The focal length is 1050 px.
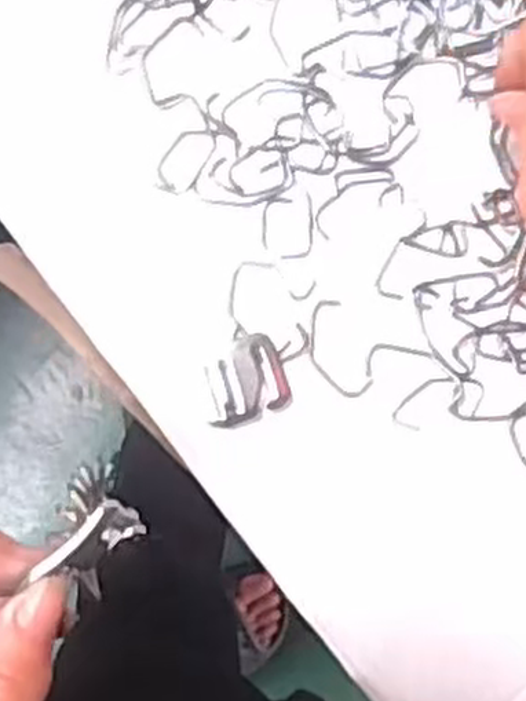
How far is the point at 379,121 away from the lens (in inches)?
16.64

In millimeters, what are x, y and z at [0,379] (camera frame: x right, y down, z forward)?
(-297, 33, 1172)

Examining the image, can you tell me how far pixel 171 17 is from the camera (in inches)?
16.26

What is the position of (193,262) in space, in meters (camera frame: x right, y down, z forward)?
(-0.027, -0.035, 0.409)

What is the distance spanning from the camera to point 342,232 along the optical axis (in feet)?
1.377

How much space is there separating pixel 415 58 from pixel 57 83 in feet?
0.472

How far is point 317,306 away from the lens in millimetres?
417

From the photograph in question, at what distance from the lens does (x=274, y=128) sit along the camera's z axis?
0.416 meters

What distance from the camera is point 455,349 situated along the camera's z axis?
0.424 metres

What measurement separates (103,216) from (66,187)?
0.018m

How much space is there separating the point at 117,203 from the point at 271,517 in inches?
5.39

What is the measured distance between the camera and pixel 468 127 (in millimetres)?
427

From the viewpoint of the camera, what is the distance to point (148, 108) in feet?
1.346

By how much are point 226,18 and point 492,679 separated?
28.2cm

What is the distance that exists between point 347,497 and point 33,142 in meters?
0.186

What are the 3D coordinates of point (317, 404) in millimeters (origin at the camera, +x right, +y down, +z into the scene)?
(21, 21, 415)

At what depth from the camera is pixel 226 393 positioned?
0.407m

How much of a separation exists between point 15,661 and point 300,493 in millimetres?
181
